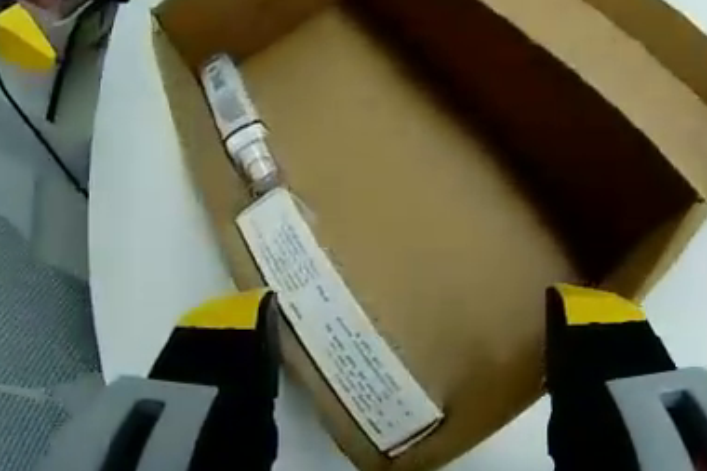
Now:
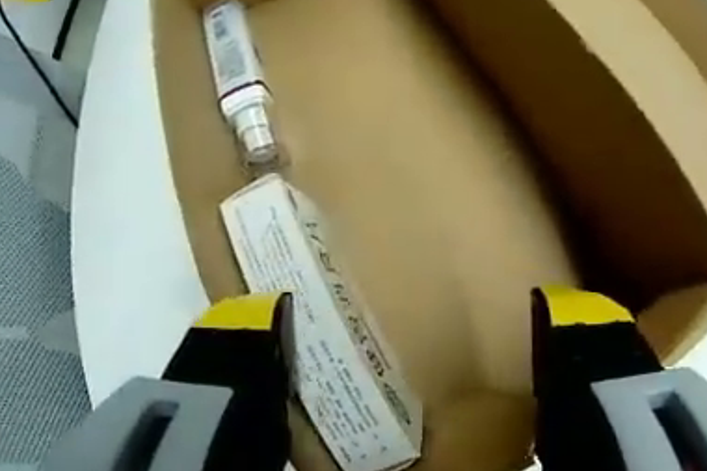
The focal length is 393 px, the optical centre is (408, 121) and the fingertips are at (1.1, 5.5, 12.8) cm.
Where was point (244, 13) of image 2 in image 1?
[237, 65]
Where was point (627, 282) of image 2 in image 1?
[608, 239]
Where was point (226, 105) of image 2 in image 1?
[230, 144]
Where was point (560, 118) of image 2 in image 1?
[524, 108]
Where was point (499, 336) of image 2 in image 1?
[496, 308]
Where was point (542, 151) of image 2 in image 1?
[514, 143]
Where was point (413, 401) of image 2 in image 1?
[427, 369]
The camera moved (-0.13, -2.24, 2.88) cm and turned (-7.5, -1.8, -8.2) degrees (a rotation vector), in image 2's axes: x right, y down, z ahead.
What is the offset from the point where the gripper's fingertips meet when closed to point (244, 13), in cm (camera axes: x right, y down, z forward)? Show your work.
Same point in image 1: (237, 65)
Lens distortion: too large to triangulate
Depth by eye ≈ 23.5 cm
Right of the camera ≈ -10.8 cm
Down from the camera ≈ -7.0 cm
Offset = (right, down, depth) - fingertips = (-10.8, -7.0, 23.5) - (1.1, 5.5, 12.8) = (-11.9, -12.5, 10.7) cm
Is that point where the fingertips would close? no
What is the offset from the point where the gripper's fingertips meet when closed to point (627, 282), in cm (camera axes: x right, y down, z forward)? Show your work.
Same point in image 1: (608, 239)
Lens distortion: too large to triangulate
Depth by eye ≈ 15.2 cm
Right of the camera ≈ 10.2 cm
Down from the camera ≈ 7.5 cm
Offset = (right, down, depth) - fingertips = (10.2, 7.5, 15.2) - (1.1, 5.5, 12.8) = (9.1, 2.0, 2.4) cm
Is that point where the fingertips would close? no
